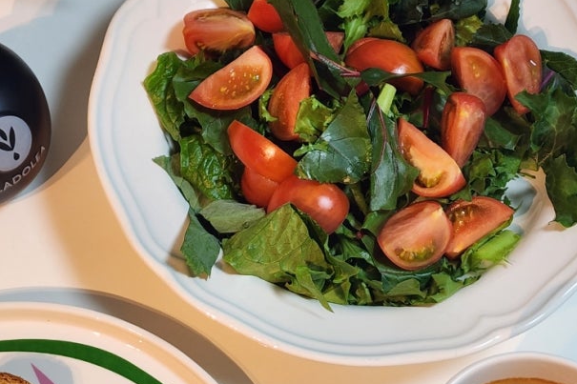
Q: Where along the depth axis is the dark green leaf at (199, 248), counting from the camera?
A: Roughly 56.1 centimeters.
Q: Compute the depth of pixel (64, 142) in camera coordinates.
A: Roughly 64.1 centimeters.
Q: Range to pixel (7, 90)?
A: Roughly 57.7 centimeters.
